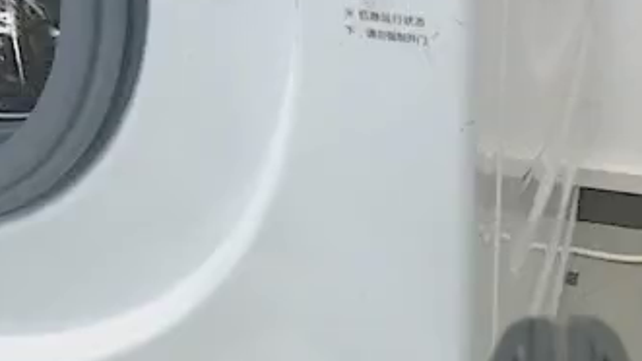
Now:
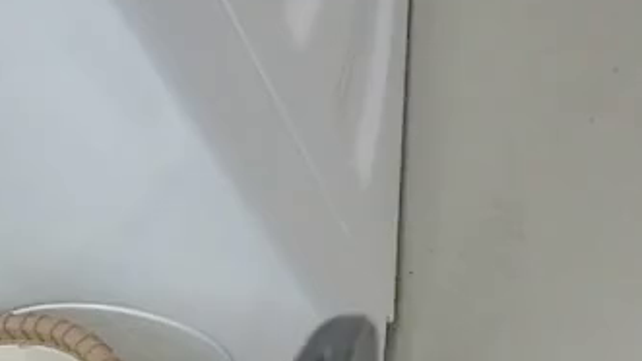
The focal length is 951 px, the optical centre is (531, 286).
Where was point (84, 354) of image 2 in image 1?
out of view
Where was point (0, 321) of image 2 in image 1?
out of view
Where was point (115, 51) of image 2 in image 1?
out of view
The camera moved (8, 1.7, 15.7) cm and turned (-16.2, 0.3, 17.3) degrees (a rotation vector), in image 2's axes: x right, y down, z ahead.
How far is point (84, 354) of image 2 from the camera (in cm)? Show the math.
Match in image 1: out of view, so can't triangulate
Depth by eye: about 36.3 cm
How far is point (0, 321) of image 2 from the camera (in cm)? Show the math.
Match in image 1: out of view, so can't triangulate
Depth by eye: about 37.7 cm
